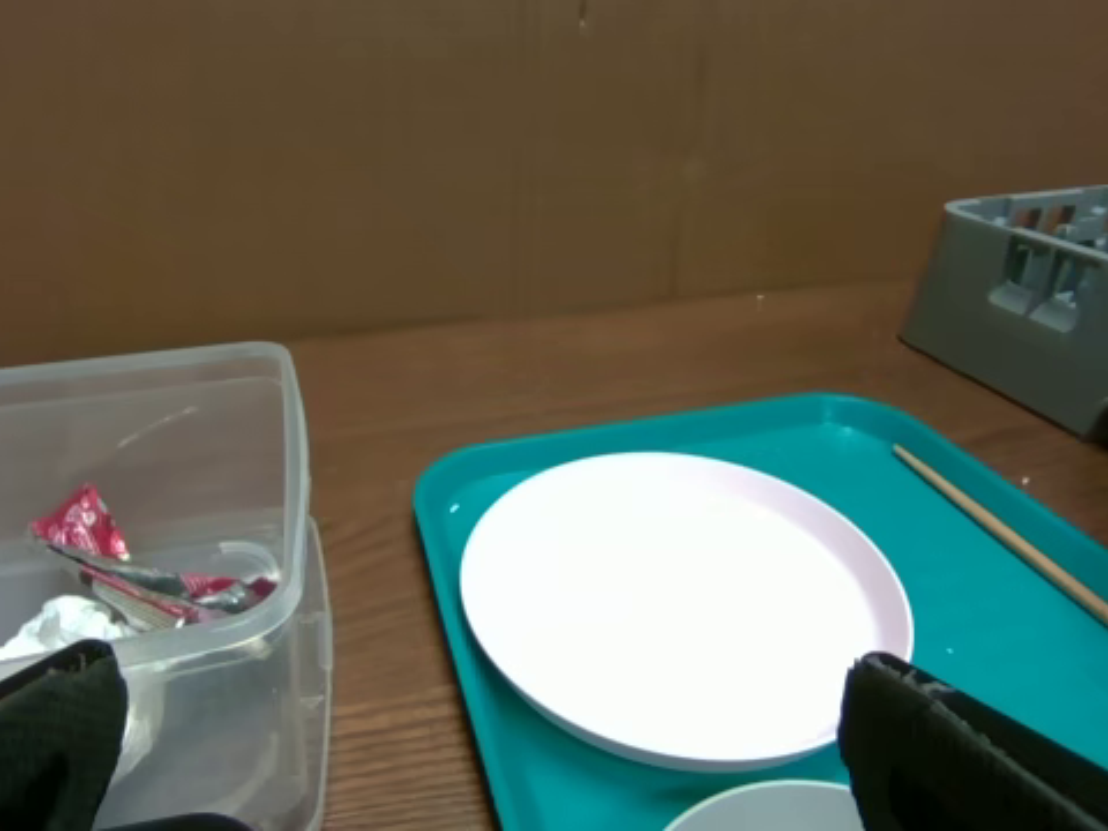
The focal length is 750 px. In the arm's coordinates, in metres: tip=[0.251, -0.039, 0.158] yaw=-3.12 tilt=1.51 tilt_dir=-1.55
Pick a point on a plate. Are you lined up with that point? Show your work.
Plate: pixel (682, 599)
Where the gripper would land if it went straight down: below the picture
Offset right in the picture ≈ 0.088 m
Offset up in the picture ≈ 0.186 m
Picture right, in the arm's axes = (cos(yaw), sin(yaw)) = (cos(-3.12), sin(-3.12)) = (-1.000, -0.022)
Picture up, in the arm's axes = (-sin(yaw), cos(yaw)) = (0.022, -1.000)
Move = offset right × picture right + offset up × picture up = 0.088 × (-1.000, -0.022) + 0.186 × (0.022, -1.000) = (-0.084, -0.188) m
Goal = tip + move = (0.251, -0.039) + (-0.084, -0.188) = (0.167, -0.227) m
Distance to move = √((-0.084)² + (-0.188)²) = 0.206 m
Lined up (within 0.02 m)? 0.206 ≥ 0.02, so no
